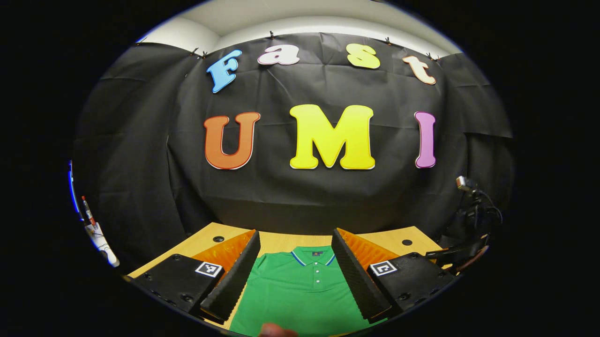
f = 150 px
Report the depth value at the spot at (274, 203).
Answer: Somewhere near 59.6 centimetres.
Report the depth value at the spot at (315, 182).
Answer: Somewhere near 57.1 centimetres.
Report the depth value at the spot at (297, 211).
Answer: Somewhere near 59.5 centimetres.
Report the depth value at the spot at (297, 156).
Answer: Somewhere near 57.6 centimetres.
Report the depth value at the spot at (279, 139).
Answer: Somewhere near 59.0 centimetres.
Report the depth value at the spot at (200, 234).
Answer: Somewhere near 52.4 centimetres.
